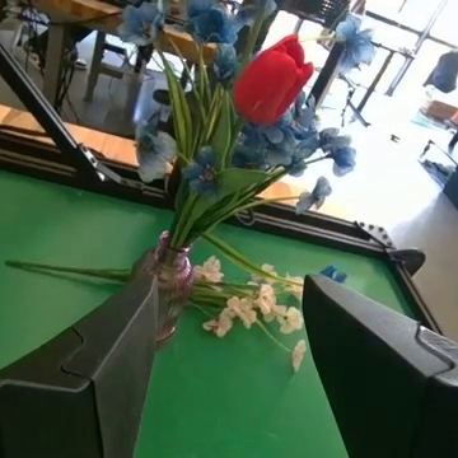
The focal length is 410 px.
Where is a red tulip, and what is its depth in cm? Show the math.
Pixel: (270, 83)
Edges: (240, 114), (303, 51)
Apparent span = √((303 − 240)² + (114 − 51)²) = 89 px
True span ≈ 4.5 cm
Distance = focal length × true span ÷ apparent span = 410 × 4.5 ÷ 89 = 20.7 cm
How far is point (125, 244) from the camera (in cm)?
54.3
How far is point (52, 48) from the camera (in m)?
1.500
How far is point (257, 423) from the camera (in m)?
0.403
